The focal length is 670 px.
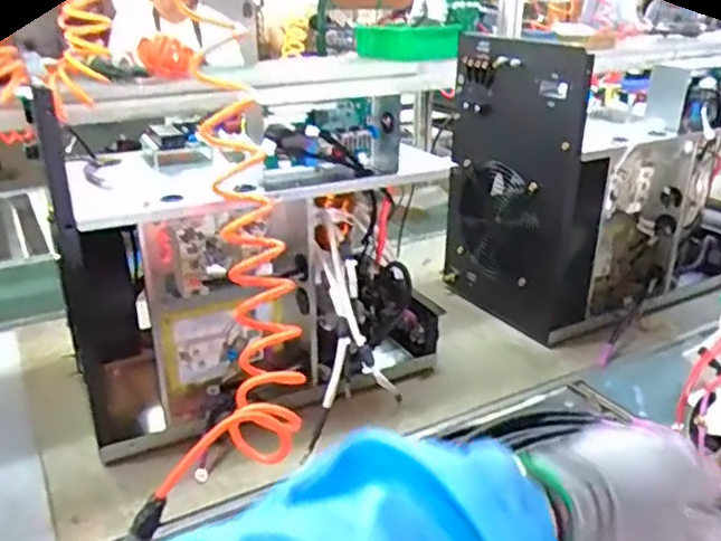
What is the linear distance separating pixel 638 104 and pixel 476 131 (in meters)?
0.30

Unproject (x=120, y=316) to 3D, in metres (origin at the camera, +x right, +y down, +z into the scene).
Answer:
(-0.341, 0.066, 0.949)

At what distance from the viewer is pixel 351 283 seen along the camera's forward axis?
83.5 cm

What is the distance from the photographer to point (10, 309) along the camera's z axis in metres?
1.55

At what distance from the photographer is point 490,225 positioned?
46.60 inches

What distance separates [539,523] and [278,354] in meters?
0.66

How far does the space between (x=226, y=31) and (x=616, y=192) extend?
1517mm

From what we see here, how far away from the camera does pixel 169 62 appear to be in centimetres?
110.7

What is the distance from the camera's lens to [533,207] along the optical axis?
1105 mm

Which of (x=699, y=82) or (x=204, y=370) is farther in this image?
(x=699, y=82)

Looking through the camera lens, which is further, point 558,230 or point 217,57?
point 217,57

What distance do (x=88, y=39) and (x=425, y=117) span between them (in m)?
0.97

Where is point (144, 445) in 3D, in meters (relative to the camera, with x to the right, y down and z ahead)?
(-0.288, 0.234, 0.892)

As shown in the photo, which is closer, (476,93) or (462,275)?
(476,93)

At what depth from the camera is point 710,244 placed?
4.301ft

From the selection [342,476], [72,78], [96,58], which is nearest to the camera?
[342,476]

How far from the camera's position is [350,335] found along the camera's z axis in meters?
0.81

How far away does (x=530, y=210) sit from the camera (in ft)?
3.66

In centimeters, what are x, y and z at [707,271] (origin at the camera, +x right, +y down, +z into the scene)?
(66.9, 0.1, 129.0)

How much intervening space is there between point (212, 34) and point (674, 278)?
1546mm

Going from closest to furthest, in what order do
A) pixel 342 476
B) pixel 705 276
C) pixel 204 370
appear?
pixel 342 476, pixel 204 370, pixel 705 276

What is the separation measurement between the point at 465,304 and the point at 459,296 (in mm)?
23

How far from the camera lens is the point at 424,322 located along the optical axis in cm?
107.3
